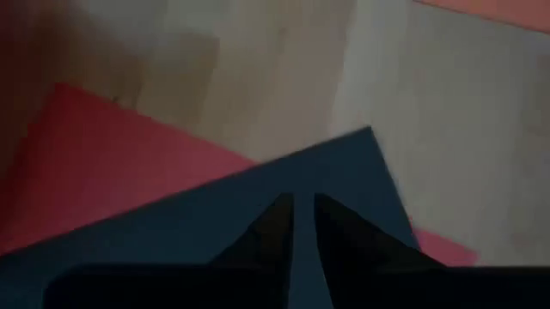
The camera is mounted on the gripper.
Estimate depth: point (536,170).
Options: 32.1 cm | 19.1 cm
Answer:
19.1 cm
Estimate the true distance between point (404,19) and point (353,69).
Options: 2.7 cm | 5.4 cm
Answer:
5.4 cm
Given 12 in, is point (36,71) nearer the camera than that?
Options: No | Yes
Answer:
Yes
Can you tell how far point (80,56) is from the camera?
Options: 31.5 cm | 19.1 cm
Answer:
19.1 cm
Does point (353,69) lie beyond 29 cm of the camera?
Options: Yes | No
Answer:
No
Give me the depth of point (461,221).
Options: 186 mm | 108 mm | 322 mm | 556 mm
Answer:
186 mm
